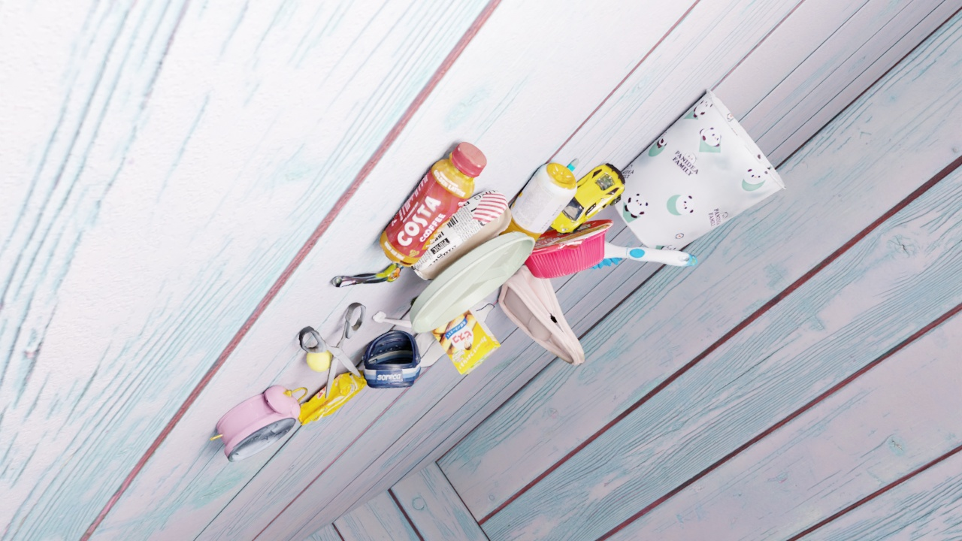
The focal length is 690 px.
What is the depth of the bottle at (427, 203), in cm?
83.1
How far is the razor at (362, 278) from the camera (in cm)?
94.8
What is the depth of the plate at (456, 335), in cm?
141.1
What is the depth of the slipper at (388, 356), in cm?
122.6
